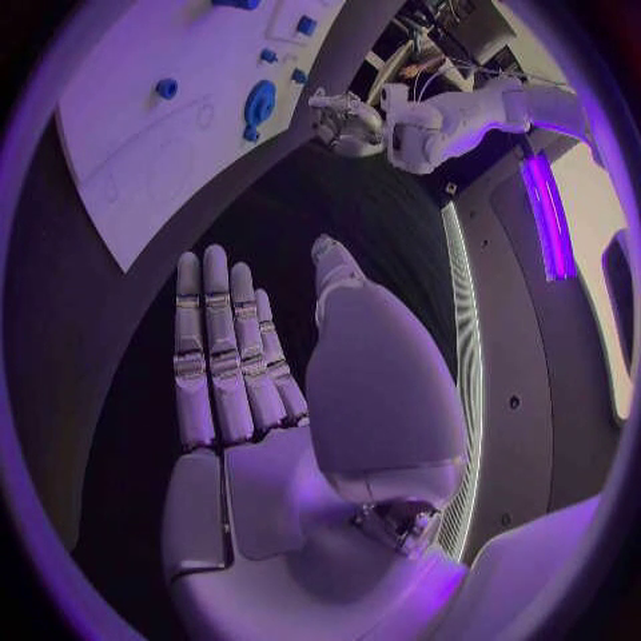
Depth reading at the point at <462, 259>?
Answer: About 1.73 metres from the camera.
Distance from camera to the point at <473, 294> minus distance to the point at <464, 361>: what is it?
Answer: Close to 0.20 metres.
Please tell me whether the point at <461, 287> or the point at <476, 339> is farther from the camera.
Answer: I'd go with the point at <461, 287>.
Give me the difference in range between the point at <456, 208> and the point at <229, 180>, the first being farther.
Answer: Just about 1.95 metres.
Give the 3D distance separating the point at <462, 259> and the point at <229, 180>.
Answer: About 2.47 metres.
